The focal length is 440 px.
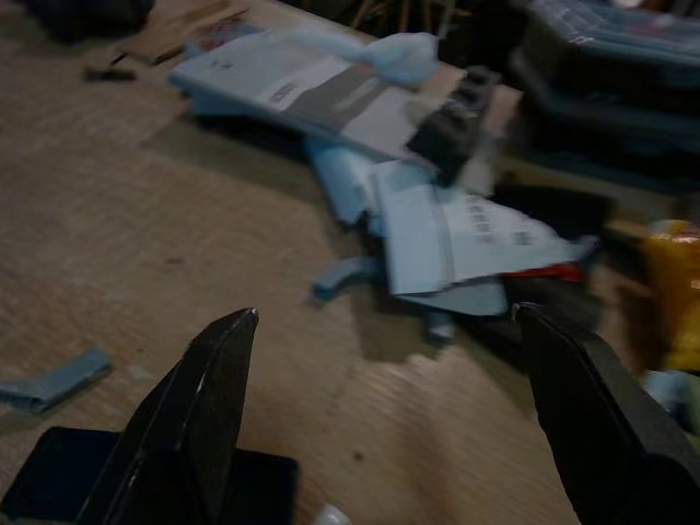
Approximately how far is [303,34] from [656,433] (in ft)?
1.255

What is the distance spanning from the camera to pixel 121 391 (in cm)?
17.5

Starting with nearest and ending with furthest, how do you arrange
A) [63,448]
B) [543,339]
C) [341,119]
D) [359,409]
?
1. [543,339]
2. [63,448]
3. [359,409]
4. [341,119]

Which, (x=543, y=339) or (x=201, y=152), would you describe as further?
(x=201, y=152)

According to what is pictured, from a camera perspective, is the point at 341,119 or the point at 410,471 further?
the point at 341,119

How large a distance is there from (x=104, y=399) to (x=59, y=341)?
3.7cm

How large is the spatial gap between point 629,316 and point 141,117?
340 millimetres

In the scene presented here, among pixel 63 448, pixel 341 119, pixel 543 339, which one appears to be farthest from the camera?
pixel 341 119

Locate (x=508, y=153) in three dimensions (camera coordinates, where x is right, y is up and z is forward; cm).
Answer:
(13.1, 8.6, 36.7)

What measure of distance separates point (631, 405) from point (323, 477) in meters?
0.125

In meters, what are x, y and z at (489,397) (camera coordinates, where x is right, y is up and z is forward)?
(0.065, -0.065, 0.207)

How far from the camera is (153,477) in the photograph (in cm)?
6.3

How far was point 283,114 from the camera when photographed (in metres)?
0.274

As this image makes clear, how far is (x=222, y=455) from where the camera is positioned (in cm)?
8.0

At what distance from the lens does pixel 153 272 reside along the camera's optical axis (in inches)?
8.61

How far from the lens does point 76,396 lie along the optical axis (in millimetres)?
170

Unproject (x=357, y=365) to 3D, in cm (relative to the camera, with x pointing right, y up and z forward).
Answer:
(0.3, -5.0, 20.5)

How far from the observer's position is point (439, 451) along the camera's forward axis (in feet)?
0.596

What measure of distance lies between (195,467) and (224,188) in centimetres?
23.2

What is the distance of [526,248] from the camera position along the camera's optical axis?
0.740 feet

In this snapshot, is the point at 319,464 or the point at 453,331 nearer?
the point at 319,464

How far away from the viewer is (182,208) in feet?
0.842

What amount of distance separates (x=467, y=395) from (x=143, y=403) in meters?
0.164
